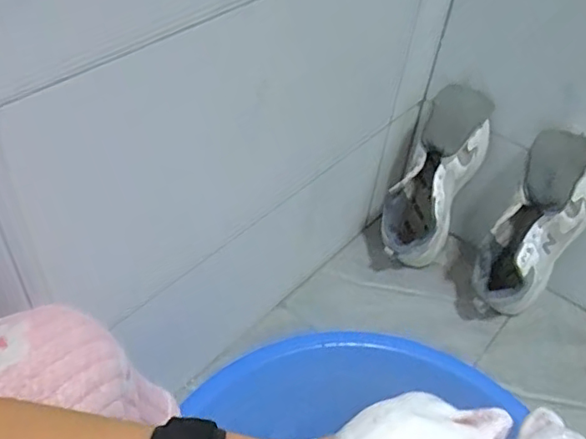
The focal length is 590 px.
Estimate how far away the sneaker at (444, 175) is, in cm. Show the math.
Edges: (477, 90), (398, 261)
Physical span across the line of sight ≈ 30.8 cm
Apparent span = √((477 − 398)² + (261 − 90)²) = 188 px
Distance = focal length × physical span / apparent span = 590 × 30.8 / 188 = 96.7 cm
